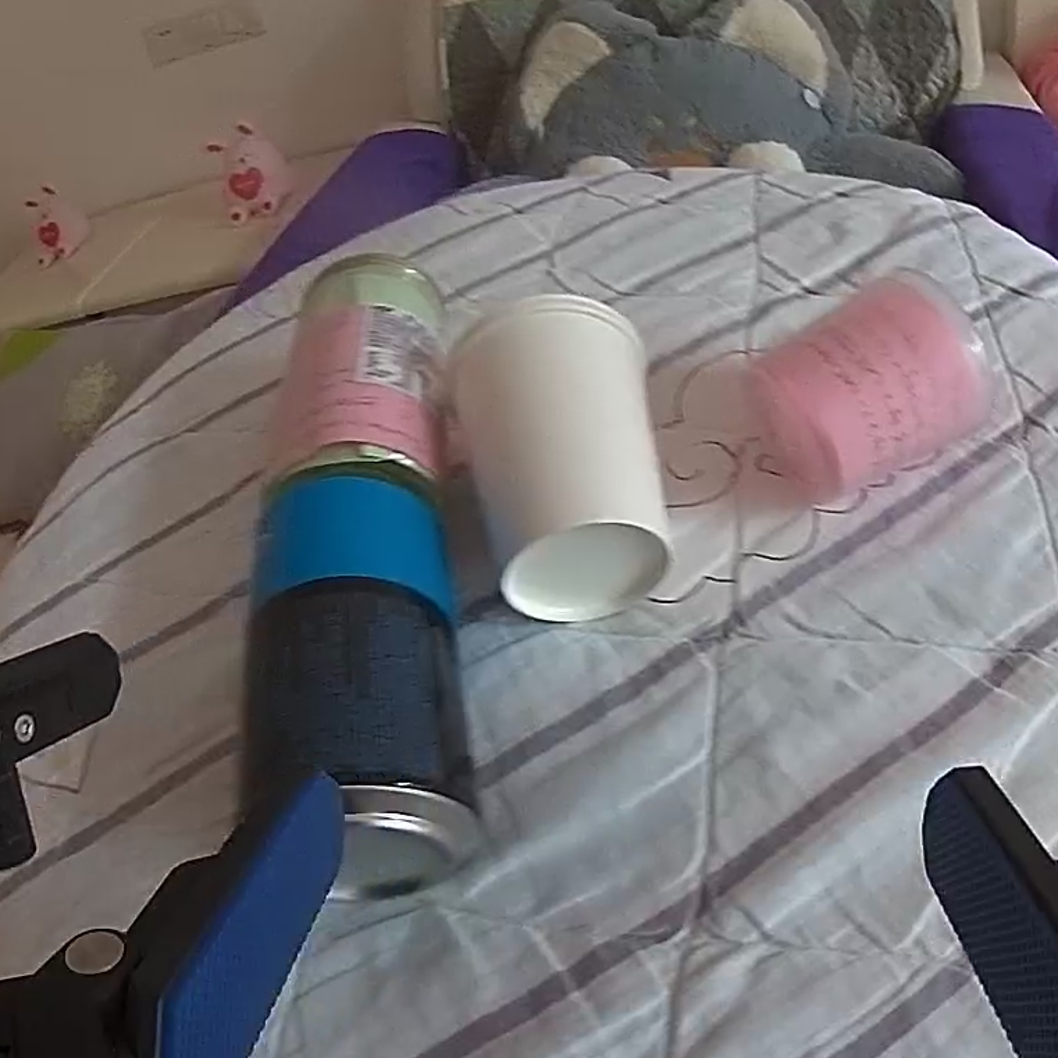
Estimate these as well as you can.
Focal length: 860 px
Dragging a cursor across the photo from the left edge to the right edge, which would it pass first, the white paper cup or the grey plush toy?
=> the white paper cup
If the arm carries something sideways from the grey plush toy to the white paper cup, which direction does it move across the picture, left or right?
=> left
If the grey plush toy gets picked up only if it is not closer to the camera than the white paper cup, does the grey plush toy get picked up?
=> yes
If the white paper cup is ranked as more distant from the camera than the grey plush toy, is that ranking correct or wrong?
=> wrong
